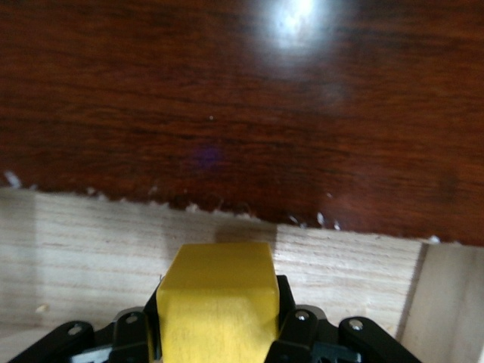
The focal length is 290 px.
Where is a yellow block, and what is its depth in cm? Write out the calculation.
Position in the image: (217, 294)
Opposite edges: (157, 302), (278, 302)
Size in pixels = 278 - 157 = 121 px
True size: about 5.0 cm
Depth = focal length * true size / size in pixels = 290 * 5.0 / 121 = 12.0 cm
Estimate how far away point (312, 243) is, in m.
0.178
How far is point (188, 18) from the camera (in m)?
0.073
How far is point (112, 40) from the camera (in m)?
0.073
